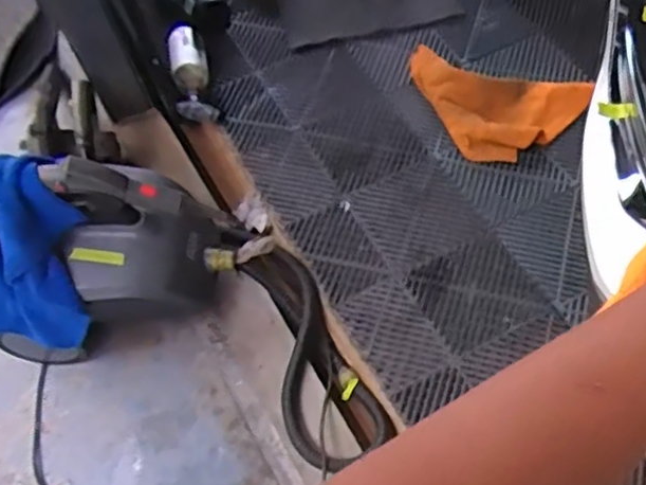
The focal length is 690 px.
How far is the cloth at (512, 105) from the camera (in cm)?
135.0
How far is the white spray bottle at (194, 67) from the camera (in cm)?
140.7
